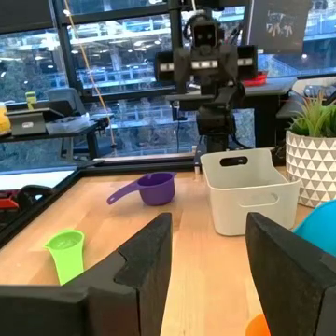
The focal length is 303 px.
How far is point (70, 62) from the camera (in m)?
3.284
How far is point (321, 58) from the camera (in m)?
3.115
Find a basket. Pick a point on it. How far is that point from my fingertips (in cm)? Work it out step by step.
Where the fingertips would meet: pixel (207, 223), depth ≈ 11.0 cm
Basket: pixel (247, 190), depth ≈ 42.5 cm
Forward = object depth - fingertip depth = 42.5 - 11.0 = 31.5 cm
Right of the fingertips ≈ 8.5 cm
Down from the fingertips ≈ 0.9 cm
Total distance = √(forward² + right² + down²) = √(31.5² + 8.5² + 0.9²) = 32.6 cm
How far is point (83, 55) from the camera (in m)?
3.241
